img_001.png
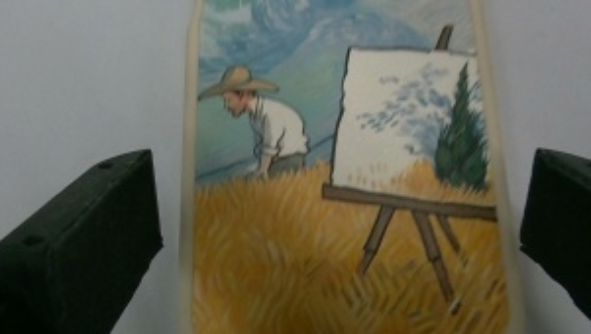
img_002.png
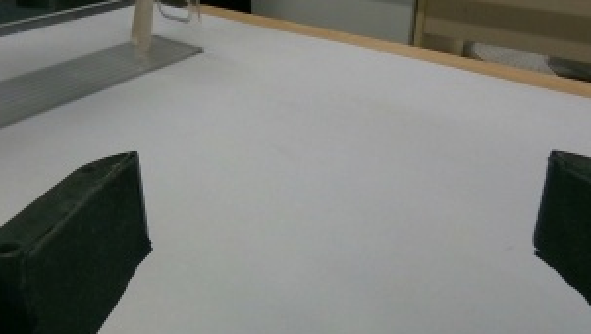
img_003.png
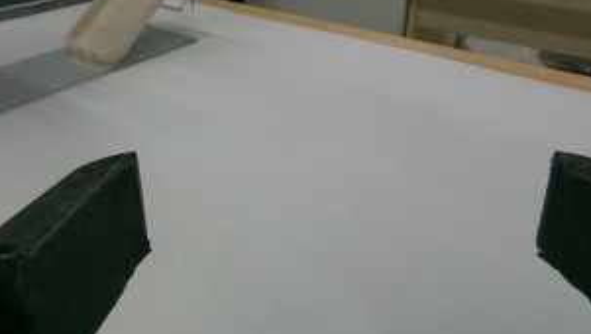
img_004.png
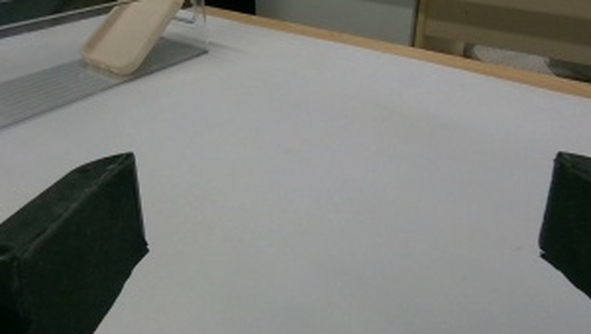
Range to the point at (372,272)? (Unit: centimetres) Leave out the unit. 20.6
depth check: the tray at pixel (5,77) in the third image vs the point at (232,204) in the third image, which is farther tray at pixel (5,77) in the third image
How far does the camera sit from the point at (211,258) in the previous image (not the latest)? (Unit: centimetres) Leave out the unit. 20.9
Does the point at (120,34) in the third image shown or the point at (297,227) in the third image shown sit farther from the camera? point at (120,34) in the third image shown
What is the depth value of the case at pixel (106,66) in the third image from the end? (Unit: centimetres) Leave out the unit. 39.0
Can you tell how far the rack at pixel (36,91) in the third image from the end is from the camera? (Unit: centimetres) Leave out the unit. 35.3
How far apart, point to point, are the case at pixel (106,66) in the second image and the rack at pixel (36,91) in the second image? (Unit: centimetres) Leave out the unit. 6.4
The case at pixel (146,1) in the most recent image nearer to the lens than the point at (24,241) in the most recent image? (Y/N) N
